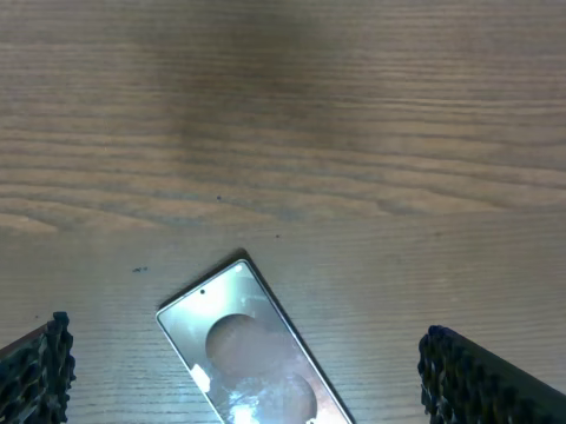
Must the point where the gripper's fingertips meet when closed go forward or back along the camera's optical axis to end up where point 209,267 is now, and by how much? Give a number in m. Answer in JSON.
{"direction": "forward", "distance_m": 0.186}

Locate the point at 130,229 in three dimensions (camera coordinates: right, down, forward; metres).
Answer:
(-0.112, 0.013, 0.274)

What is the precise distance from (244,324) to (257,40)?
0.707 ft

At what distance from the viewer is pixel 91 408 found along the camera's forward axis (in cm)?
26.3

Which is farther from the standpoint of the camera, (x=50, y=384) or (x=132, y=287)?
(x=132, y=287)

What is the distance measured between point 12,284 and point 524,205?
1.302ft

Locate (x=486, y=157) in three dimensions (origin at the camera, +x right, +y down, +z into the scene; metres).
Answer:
(0.163, -0.044, 0.318)

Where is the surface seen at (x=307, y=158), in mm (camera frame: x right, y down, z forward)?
(18, -41, 297)

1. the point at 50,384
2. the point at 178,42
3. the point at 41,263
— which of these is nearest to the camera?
the point at 50,384

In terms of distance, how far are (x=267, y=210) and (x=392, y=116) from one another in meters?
0.125

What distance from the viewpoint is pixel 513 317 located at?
314 mm

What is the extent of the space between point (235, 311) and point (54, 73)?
221mm

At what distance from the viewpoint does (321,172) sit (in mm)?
298

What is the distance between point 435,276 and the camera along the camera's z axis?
0.306 m

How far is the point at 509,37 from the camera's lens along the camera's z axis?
328mm

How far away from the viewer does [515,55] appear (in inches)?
12.90

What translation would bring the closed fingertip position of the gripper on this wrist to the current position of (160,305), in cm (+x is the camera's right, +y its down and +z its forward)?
(-8.2, 3.5, 18.0)

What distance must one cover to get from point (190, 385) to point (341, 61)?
27.2 centimetres

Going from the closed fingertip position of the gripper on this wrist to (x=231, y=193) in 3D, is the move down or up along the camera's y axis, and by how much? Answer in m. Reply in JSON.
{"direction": "up", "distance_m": 0.048}

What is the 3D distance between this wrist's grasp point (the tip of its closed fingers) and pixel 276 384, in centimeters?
20.3

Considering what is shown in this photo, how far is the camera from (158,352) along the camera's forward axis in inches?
10.72

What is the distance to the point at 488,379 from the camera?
72mm

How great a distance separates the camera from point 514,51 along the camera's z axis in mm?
328

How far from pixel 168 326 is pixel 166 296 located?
0.022m

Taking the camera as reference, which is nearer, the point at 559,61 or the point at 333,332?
the point at 333,332

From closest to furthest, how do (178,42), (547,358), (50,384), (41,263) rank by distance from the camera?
1. (50,384)
2. (41,263)
3. (178,42)
4. (547,358)

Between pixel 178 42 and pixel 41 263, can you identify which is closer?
pixel 41 263
